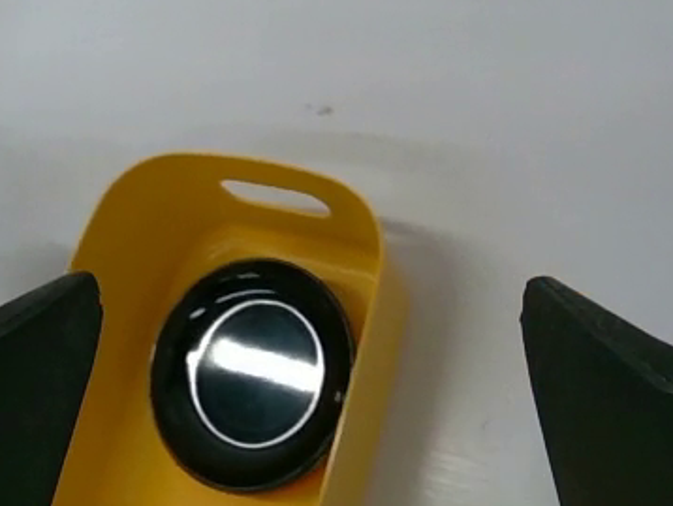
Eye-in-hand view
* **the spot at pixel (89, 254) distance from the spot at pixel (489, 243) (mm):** 271
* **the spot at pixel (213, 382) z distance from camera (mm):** 505
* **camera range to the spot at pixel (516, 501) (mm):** 462
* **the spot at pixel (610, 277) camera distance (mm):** 482
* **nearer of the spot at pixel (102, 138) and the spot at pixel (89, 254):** spot at pixel (89, 254)
